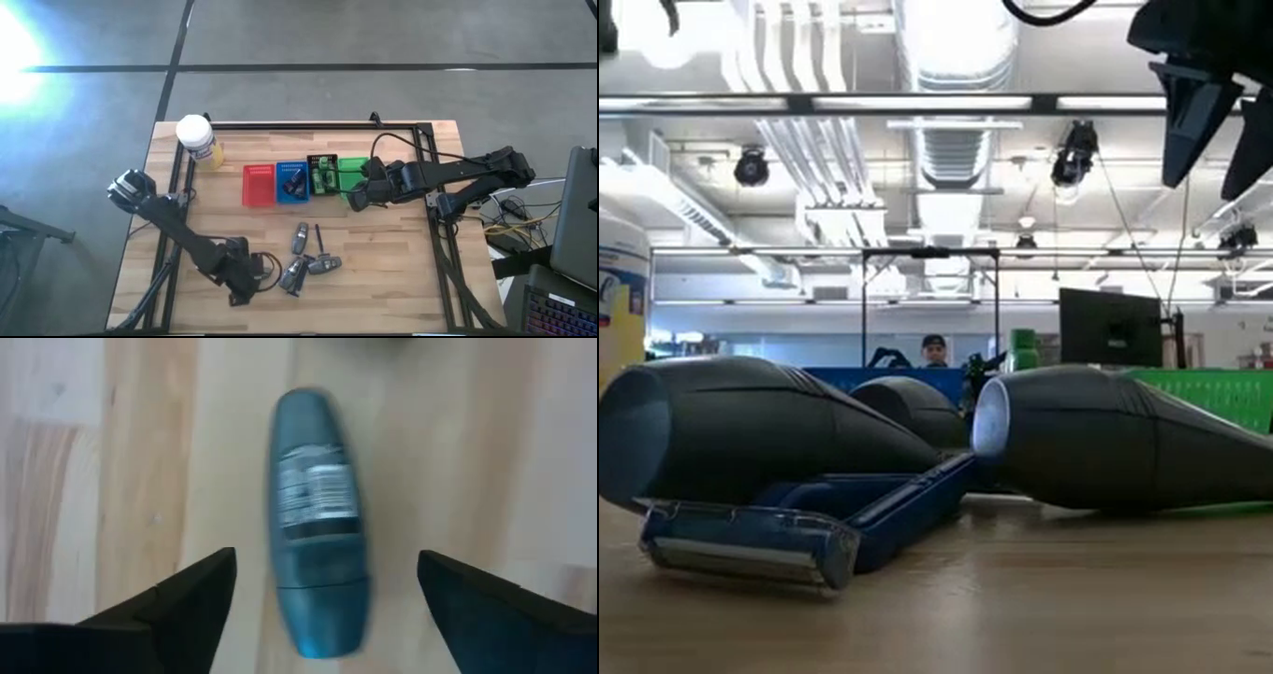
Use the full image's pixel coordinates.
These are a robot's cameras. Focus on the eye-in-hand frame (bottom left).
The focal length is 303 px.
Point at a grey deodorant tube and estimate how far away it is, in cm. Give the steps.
Pixel: (317, 558)
Edge pixels: (269, 526), (362, 519)
Apparent size = √((362 - 269)² + (526 - 519)²) = 93 px
Actual size ≈ 3.9 cm
Distance = focal length · actual size / apparent size = 303 · 3.9 / 93 = 12.7 cm
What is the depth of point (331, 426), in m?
0.132
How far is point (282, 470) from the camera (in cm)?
12.6
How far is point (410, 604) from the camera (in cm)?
16.6
